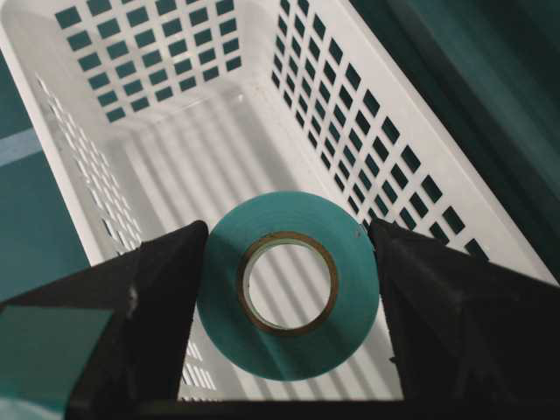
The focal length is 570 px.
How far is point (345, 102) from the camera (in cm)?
27.7
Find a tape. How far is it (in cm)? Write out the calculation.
Position in the image: (273, 352)
Opposite edges: (276, 379), (304, 192)
Size in pixels = √((304 − 276)² + (379 − 192)²) = 189 px
Real size ≈ 4.9 cm
Depth = focal length × real size / size in pixels = 570 × 4.9 / 189 = 14.8 cm
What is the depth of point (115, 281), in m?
0.103
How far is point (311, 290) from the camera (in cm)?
31.8
